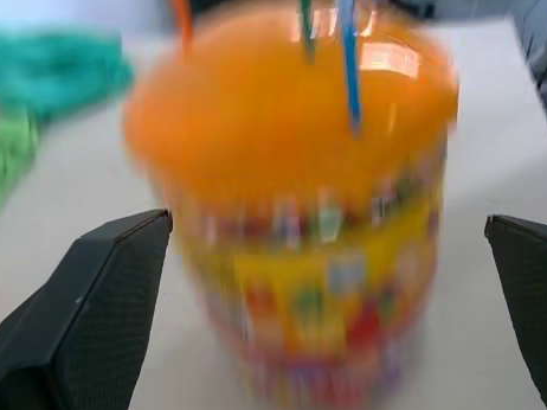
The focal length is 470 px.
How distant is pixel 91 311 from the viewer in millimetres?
65

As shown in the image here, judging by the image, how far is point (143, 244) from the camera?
8.5cm

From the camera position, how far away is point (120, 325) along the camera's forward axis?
0.073 meters

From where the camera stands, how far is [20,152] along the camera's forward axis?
1.712ft

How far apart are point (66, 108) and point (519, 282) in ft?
2.094

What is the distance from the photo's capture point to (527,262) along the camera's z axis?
85 millimetres

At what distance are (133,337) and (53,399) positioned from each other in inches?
0.77

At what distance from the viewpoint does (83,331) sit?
6.3cm

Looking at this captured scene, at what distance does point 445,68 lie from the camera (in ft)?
0.546

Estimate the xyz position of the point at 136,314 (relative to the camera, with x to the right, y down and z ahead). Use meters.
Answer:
(-0.023, 0.018, 0.080)

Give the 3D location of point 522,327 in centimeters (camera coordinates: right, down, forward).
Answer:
(4.7, 2.3, 8.7)

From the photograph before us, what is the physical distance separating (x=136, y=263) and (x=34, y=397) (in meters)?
0.027

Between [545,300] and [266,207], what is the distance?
3.83 inches

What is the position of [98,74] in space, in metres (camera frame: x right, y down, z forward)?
(-0.242, -0.182, 0.654)

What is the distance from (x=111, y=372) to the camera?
7.0 cm

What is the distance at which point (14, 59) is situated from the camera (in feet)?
2.135
